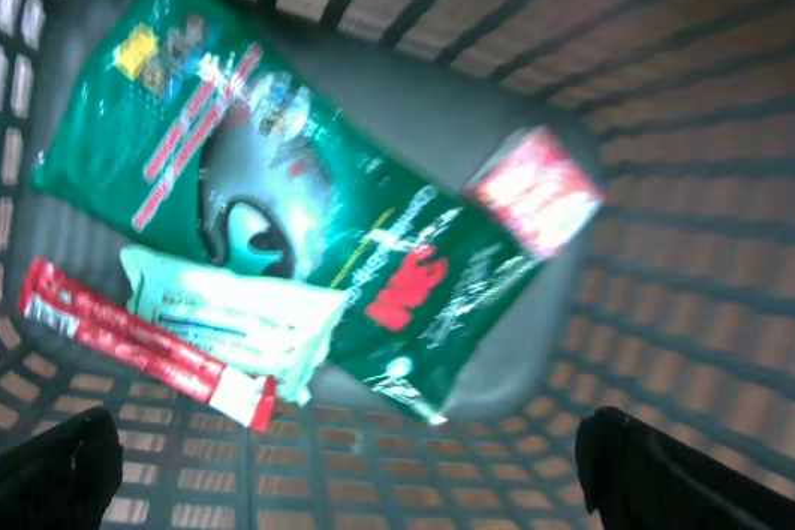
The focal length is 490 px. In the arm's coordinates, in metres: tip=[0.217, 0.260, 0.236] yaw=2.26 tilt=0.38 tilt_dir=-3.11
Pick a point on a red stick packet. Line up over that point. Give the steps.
Red stick packet: pixel (60, 304)
Where the gripper would land: (273, 265)
Offset right in the image ≈ -0.115 m
Offset up in the image ≈ -0.019 m
Image right, in the arm's axes = (cos(yaw), sin(yaw)) = (cos(2.26), sin(2.26)) = (-0.636, 0.772)
Image up, in the arm's axes = (-sin(yaw), cos(yaw)) = (-0.772, -0.636)
Move = offset right × image right + offset up × image up = -0.115 × (-0.636, 0.772) + (-0.019) × (-0.772, -0.636) = (0.088, -0.077) m
Target = tip + move = (0.217, 0.260) + (0.088, -0.077) = (0.305, 0.183) m
Distance to move = √(0.088² + (-0.077)²) = 0.117 m
Lined up before the move (within 0.02 m)? 0.117 ≥ 0.02, so no
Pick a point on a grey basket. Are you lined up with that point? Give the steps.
Grey basket: pixel (669, 325)
Where the gripper would land: (273, 265)
Offset right in the image ≈ 0.221 m
Offset up in the image ≈ -0.031 m
Image right, in the arm's axes = (cos(yaw), sin(yaw)) = (cos(2.26), sin(2.26)) = (-0.636, 0.772)
Image up, in the arm's axes = (-sin(yaw), cos(yaw)) = (-0.772, -0.636)
Move = offset right × image right + offset up × image up = 0.221 × (-0.636, 0.772) + (-0.031) × (-0.772, -0.636) = (-0.117, 0.190) m
Target = tip + move = (0.217, 0.260) + (-0.117, 0.190) = (0.100, 0.450) m
Distance to move = √((-0.117)² + 0.190²) = 0.223 m
Lined up (within 0.02 m)? 0.223 ≥ 0.02, so no
